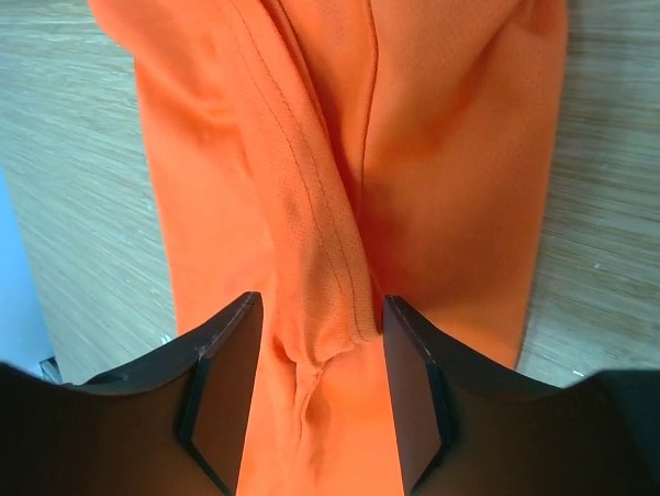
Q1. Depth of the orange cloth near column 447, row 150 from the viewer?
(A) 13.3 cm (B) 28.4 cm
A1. A

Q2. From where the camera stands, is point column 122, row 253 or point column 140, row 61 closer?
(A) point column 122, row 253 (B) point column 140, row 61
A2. B

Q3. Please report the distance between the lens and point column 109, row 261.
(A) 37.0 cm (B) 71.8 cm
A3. A

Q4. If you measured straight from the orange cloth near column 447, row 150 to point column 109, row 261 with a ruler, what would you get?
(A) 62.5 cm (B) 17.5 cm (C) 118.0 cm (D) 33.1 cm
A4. D

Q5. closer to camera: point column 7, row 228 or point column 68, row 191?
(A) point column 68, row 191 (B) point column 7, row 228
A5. A

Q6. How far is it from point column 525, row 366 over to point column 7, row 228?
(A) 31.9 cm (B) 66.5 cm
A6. B

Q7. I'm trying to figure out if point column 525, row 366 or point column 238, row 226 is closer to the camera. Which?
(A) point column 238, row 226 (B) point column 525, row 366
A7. B

